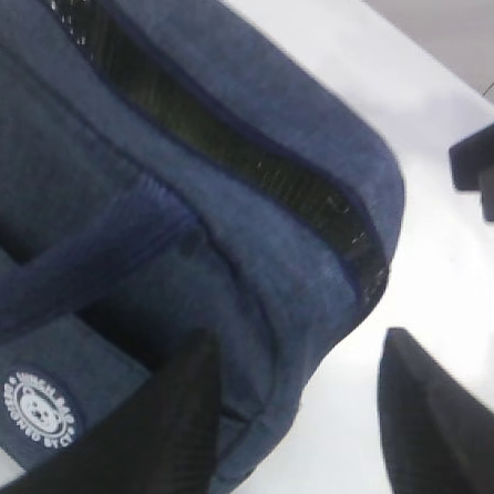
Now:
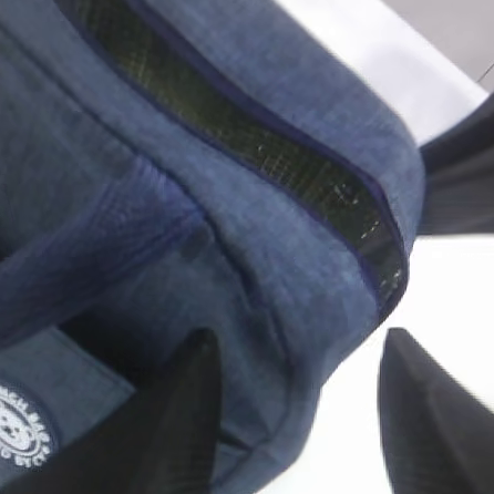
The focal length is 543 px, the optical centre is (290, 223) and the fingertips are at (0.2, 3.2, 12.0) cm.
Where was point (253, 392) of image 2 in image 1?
[245, 367]
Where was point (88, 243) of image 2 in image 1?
[103, 243]
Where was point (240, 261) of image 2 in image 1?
[228, 256]
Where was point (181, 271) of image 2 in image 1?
[181, 266]
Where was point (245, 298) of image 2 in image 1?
[234, 286]
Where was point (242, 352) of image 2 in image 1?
[231, 334]
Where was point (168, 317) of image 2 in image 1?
[176, 308]
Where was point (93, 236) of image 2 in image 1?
[107, 237]
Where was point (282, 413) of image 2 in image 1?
[270, 385]
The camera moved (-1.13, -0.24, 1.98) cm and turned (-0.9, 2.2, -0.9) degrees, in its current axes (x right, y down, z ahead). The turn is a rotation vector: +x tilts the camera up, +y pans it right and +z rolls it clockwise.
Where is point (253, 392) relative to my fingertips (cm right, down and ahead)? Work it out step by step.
Match in image 1: (245, 367)
Lens distortion: small
Corrected for the turn = (245, 367) rotated by (0.9, -2.2, 0.9) degrees = (222, 358)
Disparity in y = 358 - 392 = -34 px
Pixels from centre = 358 - 223 = 135 px
Depth = (focal length × move down - pixels from centre × move ahead) / disparity = (543 × (-0.24) - 135 × 1.98) / (-34) = (-130.32 - 267.3) / (-34) = -397.62 / (-34) = 11.7 cm
Right of the camera = (x - centre x) × depth / focal length = (253 - 290) × 11.7 / 543 = -0.8 cm
Down from the camera = (y - centre y) × depth / focal length = (392 - 223) × 11.7 / 543 = 3.6 cm
Offset = (right, down, depth) - fingertips = (-0.8, 3.6, 11.7) - (0.2, 3.2, 12.0) = (-1.0, 0.4, -0.3) cm
Would the fingertips close on that exact spot? yes
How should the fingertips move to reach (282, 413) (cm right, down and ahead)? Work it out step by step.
Match in image 1: (270, 385)
Lens distortion: small
Corrected for the turn = (270, 385) rotated by (0.9, -2.2, 0.9) degrees = (247, 376)
Disparity in y = 376 - 413 = -37 px
Pixels from centre = 376 - 223 = 153 px
Depth = (focal length × move down - pixels from centre × move ahead) / disparity = (543 × (-0.24) - 153 × 1.98) / (-37) = (-130.32 - 302.94) / (-37) = -433.26 / (-37) = 11.7 cm
Right of the camera = (x - centre x) × depth / focal length = (282 - 290) × 11.7 / 543 = -0.2 cm
Down from the camera = (y - centre y) × depth / focal length = (413 - 223) × 11.7 / 543 = 4.1 cm
Offset = (right, down, depth) - fingertips = (-0.2, 4.1, 11.7) - (0.2, 3.2, 12.0) = (-0.4, 0.9, -0.3) cm
Would the fingertips close on that exact spot? yes
